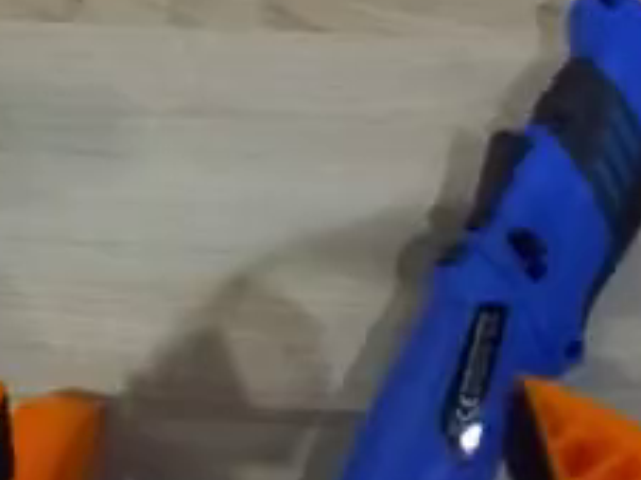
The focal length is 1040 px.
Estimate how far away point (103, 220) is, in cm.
36.5
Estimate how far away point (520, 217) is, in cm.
32.3
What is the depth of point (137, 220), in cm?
36.4
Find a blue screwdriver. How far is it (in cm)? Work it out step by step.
Pixel: (574, 171)
Opposite edges: (428, 288), (580, 359)
Apparent span = sqrt((580 - 428)^2 + (359 - 288)^2) = 168 px
Real span: about 5.3 cm
Distance from the camera = focal length * real span / apparent span = 1040 * 5.3 / 168 = 32.8 cm
